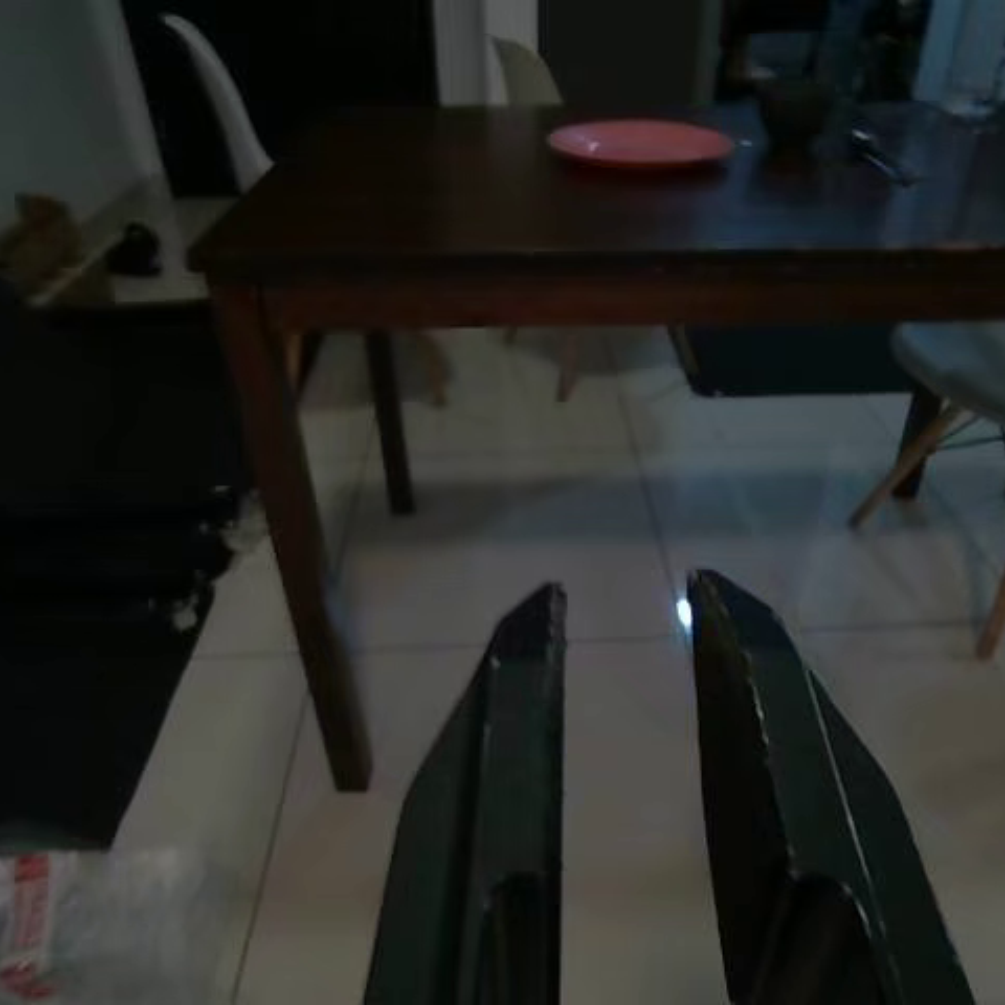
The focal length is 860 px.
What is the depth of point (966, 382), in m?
1.134
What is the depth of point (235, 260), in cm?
67.4
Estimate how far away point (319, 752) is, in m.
1.029
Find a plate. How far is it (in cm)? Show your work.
Pixel: (622, 141)
Edges: (549, 144), (731, 144)
Size in pixels = 731 − 549 = 182 px
True size ≈ 20.3 cm
Distance from the camera = focal length × true size ÷ size in pixels = 860 × 20.3 ÷ 182 = 95.9 cm
